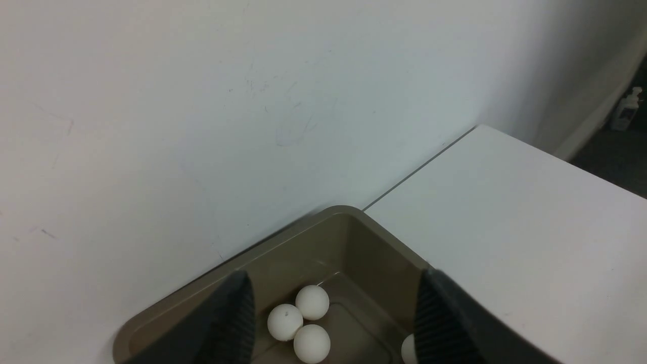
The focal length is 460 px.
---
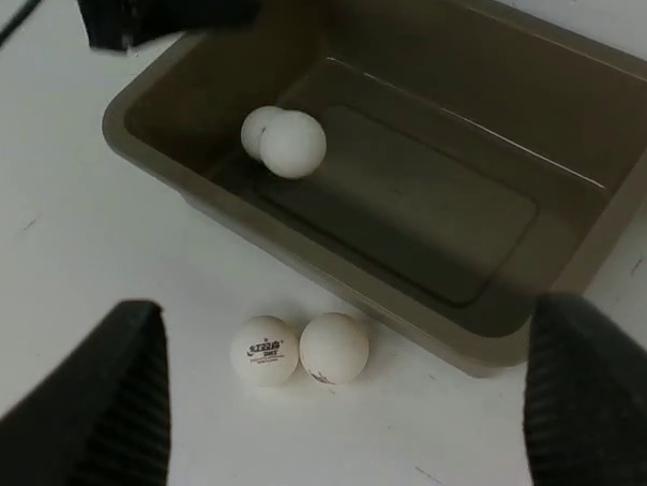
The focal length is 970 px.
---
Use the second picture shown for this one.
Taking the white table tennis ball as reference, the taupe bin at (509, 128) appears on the right side in the photo.
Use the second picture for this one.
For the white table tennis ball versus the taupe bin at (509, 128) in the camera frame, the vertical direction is down.
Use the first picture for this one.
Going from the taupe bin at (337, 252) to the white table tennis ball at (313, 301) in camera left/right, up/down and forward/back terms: 1.2 inches to the left, 1.9 inches down and 2.3 inches back.
